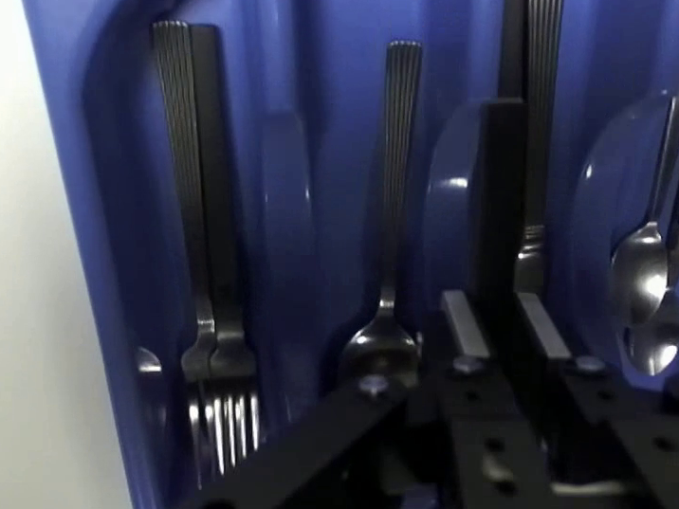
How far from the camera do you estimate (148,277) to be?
10.55 inches

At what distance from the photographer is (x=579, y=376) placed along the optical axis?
123mm

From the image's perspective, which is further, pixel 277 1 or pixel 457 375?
pixel 277 1

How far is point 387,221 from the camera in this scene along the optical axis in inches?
11.21

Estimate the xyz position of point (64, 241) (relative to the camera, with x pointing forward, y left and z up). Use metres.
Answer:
(0.276, 0.114, 0.005)

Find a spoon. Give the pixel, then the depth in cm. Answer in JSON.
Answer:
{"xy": [380, 348], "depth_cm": 29.4}

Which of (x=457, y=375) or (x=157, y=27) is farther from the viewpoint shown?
(x=157, y=27)

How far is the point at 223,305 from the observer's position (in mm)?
285

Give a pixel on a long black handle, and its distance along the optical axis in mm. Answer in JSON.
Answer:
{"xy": [503, 186], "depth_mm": 154}

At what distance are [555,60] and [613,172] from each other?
5.8 cm

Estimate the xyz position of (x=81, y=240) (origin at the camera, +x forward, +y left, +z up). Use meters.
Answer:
(0.232, 0.090, 0.005)

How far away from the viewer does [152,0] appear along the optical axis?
0.748ft

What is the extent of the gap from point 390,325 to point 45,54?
0.173 m

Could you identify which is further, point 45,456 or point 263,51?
point 45,456

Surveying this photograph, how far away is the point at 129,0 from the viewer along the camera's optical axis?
21.2 centimetres

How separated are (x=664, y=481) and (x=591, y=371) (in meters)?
0.039

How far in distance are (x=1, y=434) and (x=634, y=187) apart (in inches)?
12.45

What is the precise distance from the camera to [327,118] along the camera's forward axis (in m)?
0.268

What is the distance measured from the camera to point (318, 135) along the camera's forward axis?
0.885 ft
